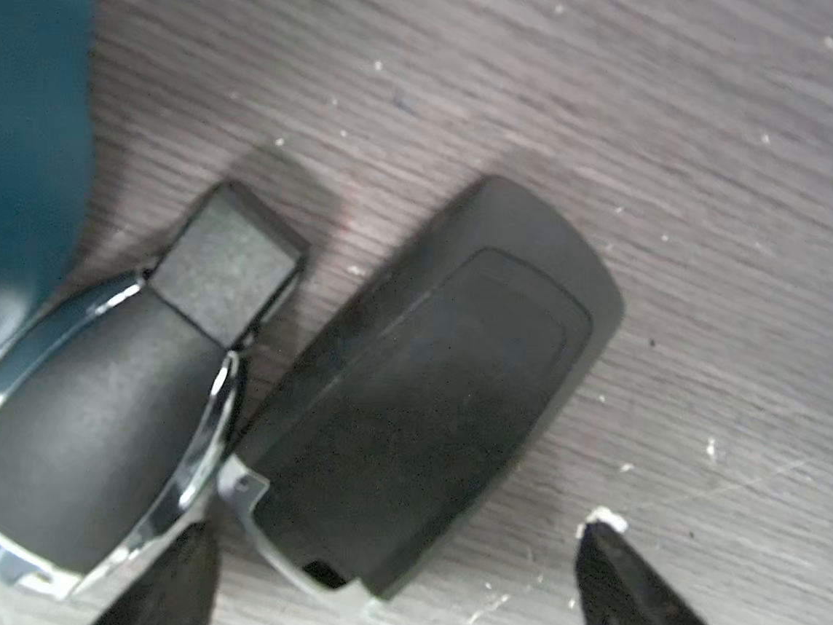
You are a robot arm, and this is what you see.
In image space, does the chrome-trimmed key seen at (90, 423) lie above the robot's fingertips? Yes.
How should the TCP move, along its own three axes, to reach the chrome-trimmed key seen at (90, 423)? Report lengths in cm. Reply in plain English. Getting the fingertips onto the chrome-trimmed key seen at (90, 423) requires moving 5.0 centimetres left, 3.5 centimetres up and 0.6 centimetres back.
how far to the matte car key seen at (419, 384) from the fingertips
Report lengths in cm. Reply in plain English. Distance from the fingertips to the matte car key seen at (419, 384): 3.7 centimetres.
